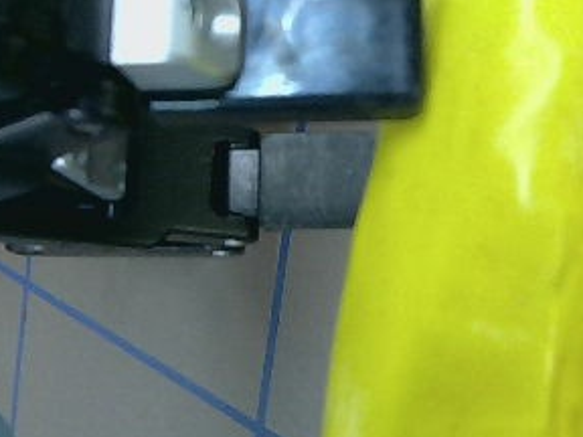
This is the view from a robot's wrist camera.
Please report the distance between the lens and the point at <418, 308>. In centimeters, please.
12.7
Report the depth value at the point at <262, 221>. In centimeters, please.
22.5
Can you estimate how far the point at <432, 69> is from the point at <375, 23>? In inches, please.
0.4
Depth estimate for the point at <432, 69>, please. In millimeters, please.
131
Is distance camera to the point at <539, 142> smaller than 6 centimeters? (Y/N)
N
